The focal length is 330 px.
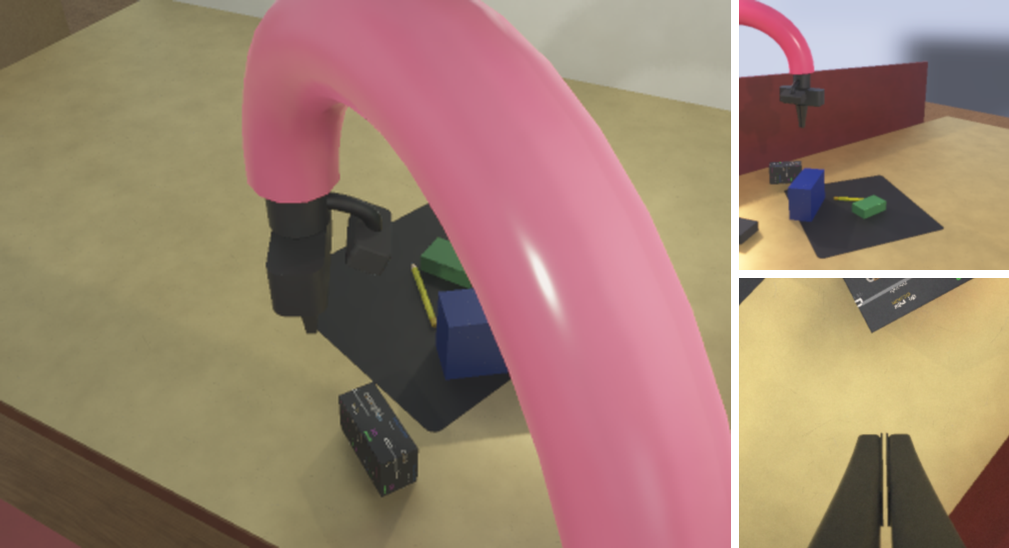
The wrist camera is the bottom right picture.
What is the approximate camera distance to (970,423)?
0.852 ft

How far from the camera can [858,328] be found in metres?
0.232

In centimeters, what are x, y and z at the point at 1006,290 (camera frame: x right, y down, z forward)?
(8.9, -8.2, 22.2)

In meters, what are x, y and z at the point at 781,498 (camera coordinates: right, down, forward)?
(-0.080, 0.075, 0.286)

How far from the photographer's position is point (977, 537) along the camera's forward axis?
1.595 feet

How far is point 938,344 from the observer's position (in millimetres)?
236

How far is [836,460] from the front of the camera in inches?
10.70

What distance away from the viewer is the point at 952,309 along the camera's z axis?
8.94 inches

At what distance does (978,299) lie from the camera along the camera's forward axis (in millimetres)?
225

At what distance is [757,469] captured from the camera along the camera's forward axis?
0.275 metres

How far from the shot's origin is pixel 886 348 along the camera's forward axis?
0.778ft
